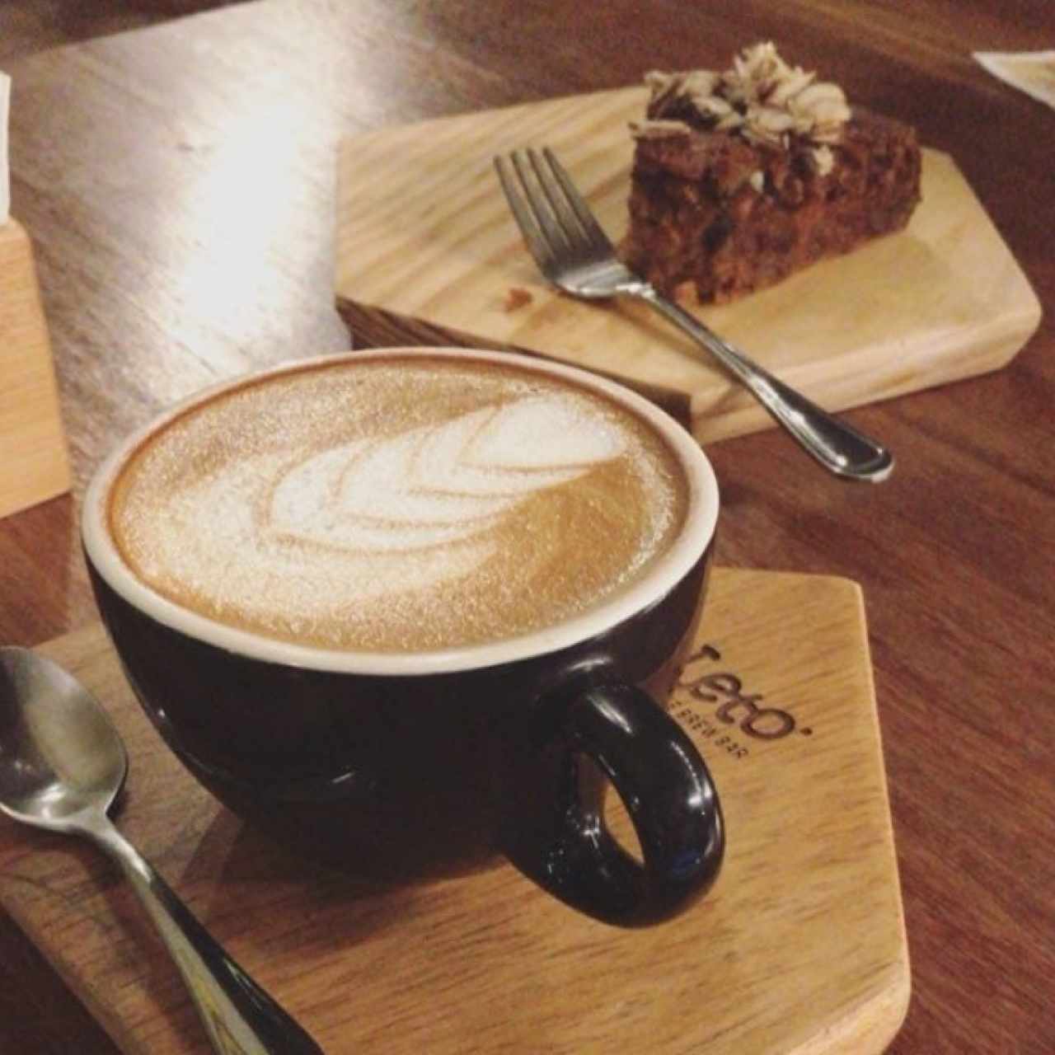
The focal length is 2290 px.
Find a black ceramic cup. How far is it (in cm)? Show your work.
Position in the image: (447, 719)
Edges: (119, 655), (705, 766)
Apparent size = √((705 − 119)² + (766 − 655)²) = 596 px
True size ≈ 11.1 cm
Depth = focal length × true size / apparent size = 2290 × 11.1 / 596 = 42.6 cm
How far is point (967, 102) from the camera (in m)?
0.826
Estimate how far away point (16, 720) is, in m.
0.481
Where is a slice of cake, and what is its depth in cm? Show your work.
Position in the image: (760, 176)
Edges: (631, 203), (918, 145)
Apparent size = √((918 − 631)² + (203 − 145)²) = 293 px
True size ≈ 8.4 cm
Depth = focal length × true size / apparent size = 2290 × 8.4 / 293 = 65.7 cm
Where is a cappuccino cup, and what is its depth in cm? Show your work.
Position in the image: (425, 617)
Edges: (109, 459), (715, 791)
Apparent size = √((715 − 109)² + (791 − 459)²) = 691 px
True size ≈ 13.2 cm
Depth = focal length × true size / apparent size = 2290 × 13.2 / 691 = 43.7 cm
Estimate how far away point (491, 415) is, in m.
0.476
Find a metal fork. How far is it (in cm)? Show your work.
Position in the image: (609, 278)
Edges: (494, 166), (878, 480)
Apparent size = √((878 − 494)² + (480 − 166)²) = 496 px
True size ≈ 14.1 cm
Depth = focal length × true size / apparent size = 2290 × 14.1 / 496 = 65.1 cm
